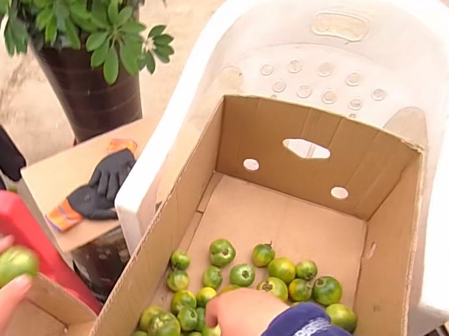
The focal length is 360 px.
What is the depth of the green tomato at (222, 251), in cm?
63.2
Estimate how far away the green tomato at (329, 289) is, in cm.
59.0
